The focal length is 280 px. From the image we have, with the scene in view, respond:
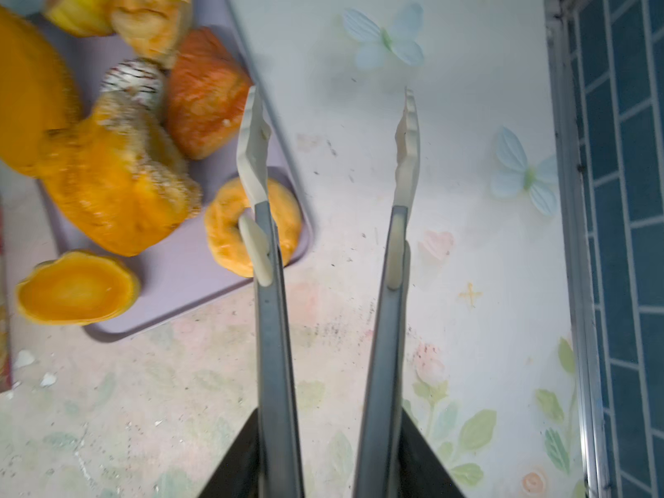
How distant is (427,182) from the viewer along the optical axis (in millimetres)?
350

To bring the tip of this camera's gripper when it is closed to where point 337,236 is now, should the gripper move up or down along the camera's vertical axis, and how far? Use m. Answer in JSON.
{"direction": "up", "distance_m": 0.067}

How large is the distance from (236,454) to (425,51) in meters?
0.44

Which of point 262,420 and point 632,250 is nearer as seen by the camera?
point 262,420

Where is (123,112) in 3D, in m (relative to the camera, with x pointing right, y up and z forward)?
(-0.176, 0.107, 0.236)

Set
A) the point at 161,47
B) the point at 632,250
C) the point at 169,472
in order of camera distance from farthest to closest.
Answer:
the point at 632,250 → the point at 161,47 → the point at 169,472

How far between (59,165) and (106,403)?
0.774 feet

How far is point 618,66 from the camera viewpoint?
1.220 feet

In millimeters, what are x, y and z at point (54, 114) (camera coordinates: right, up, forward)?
(-279, 126, 279)

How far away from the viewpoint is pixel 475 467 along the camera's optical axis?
1.015ft

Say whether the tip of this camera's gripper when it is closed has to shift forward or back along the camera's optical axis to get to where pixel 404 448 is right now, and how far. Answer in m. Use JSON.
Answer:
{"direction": "back", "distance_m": 0.017}

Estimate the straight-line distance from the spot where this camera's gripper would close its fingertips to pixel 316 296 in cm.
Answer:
23.1

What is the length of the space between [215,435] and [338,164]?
12.63 inches

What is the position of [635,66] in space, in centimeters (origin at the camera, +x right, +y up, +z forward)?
(35.9, 20.3, 35.2)

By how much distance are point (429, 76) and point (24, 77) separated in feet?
1.43

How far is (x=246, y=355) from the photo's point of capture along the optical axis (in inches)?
12.19

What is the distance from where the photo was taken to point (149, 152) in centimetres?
23.8

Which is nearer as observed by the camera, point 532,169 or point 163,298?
point 163,298

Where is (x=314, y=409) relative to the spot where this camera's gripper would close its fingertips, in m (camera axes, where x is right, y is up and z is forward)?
(-0.016, -0.113, 0.214)

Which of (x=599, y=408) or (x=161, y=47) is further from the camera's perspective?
(x=599, y=408)

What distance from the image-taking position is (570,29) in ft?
1.45

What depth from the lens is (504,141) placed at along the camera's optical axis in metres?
0.36

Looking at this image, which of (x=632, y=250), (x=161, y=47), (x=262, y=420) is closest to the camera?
(x=262, y=420)

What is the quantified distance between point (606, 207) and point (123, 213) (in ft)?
1.82

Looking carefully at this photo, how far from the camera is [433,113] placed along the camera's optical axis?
1.187ft

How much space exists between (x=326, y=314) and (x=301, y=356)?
0.170 ft

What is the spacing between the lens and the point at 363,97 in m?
0.36
